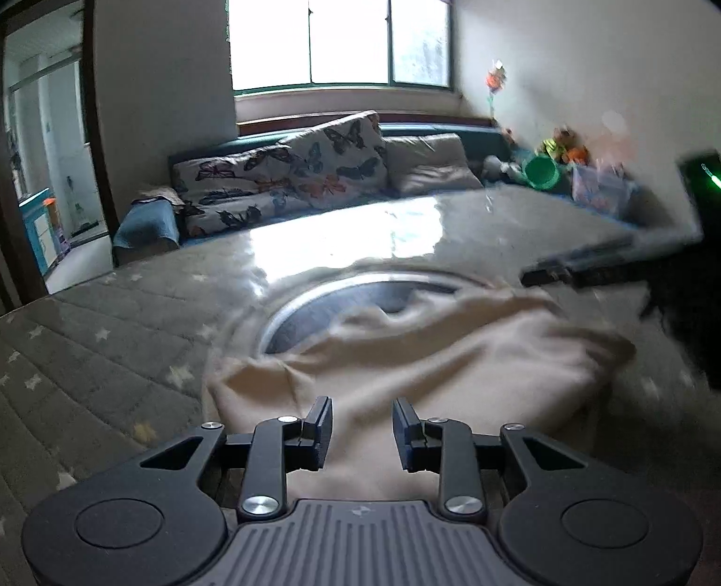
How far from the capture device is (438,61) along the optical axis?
2.78 metres

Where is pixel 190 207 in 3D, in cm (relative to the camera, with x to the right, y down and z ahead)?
(-78.8, -40.9, 147.1)

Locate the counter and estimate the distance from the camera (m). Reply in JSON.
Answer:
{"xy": [103, 328], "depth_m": 0.314}

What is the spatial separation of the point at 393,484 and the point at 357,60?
10.274 feet

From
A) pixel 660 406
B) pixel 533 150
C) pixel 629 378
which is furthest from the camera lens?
pixel 533 150

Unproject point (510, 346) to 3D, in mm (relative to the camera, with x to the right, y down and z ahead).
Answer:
(100, 34, 218)

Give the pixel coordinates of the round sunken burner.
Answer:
(342, 305)

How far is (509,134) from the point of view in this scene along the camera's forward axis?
2461mm

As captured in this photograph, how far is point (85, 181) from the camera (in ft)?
9.95

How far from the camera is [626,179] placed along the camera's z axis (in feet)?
5.73

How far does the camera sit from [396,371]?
21.9 cm

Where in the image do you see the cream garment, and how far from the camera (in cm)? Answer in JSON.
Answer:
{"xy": [408, 361], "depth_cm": 23.8}

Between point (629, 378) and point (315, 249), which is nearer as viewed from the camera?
point (629, 378)

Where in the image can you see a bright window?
[337, 37]

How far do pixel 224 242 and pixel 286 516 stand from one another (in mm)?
490

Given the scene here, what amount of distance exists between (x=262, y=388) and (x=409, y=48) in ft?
11.07

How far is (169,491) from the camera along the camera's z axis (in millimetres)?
58

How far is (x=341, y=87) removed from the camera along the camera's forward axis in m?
2.45

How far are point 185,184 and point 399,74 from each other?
2.21 metres

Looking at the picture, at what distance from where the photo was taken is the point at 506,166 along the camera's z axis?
216.1 cm

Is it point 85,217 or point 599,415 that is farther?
point 85,217
